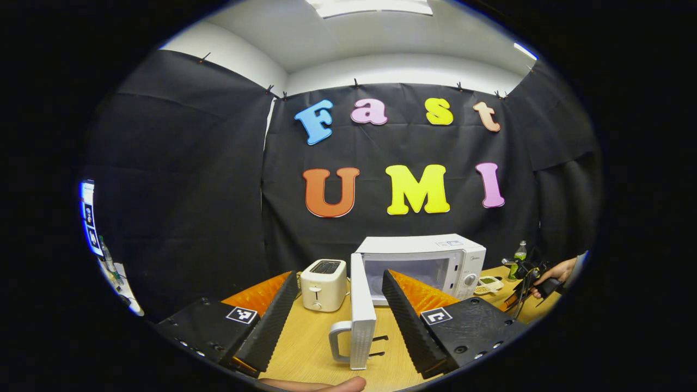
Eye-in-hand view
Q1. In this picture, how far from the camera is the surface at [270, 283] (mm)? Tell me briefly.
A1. The camera is 115mm from the surface at [270, 283].

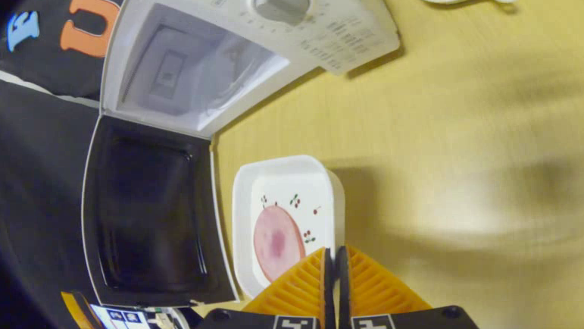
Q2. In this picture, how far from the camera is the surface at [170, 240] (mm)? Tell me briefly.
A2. The camera is 343mm from the surface at [170, 240].

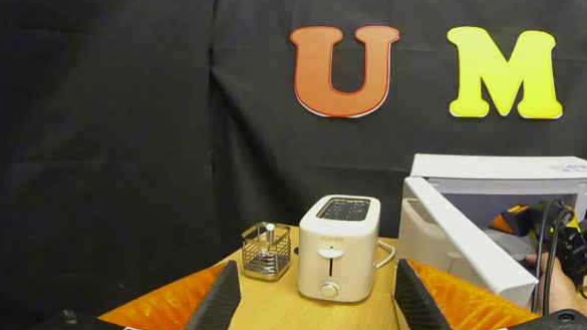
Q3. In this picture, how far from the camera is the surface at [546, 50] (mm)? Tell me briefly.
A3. The camera is 641mm from the surface at [546, 50].

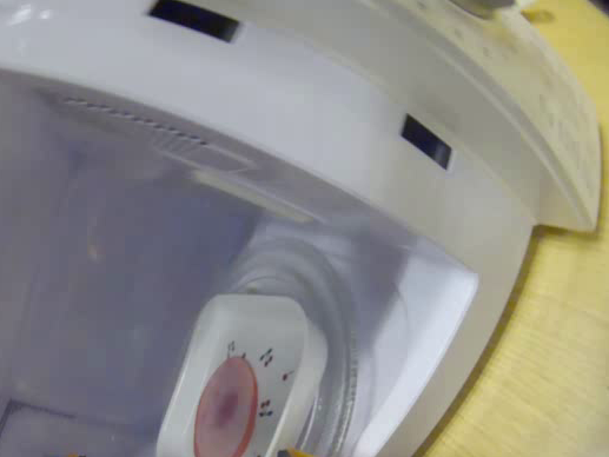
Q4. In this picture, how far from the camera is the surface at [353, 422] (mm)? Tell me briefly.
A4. The camera is 151mm from the surface at [353, 422].

